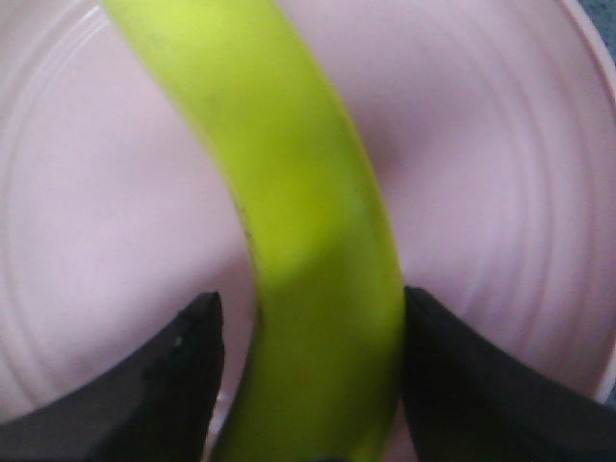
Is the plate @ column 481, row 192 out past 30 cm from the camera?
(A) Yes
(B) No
B

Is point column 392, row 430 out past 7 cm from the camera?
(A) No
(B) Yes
B

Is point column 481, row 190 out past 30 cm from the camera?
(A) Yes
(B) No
B

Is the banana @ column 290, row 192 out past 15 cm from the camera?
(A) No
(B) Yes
A

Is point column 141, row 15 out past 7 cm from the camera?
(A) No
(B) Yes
B

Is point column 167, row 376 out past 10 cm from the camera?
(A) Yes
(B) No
B

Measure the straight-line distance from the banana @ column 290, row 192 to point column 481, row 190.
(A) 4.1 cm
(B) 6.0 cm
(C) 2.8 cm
B

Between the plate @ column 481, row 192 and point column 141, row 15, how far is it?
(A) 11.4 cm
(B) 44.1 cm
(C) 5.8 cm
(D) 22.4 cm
A

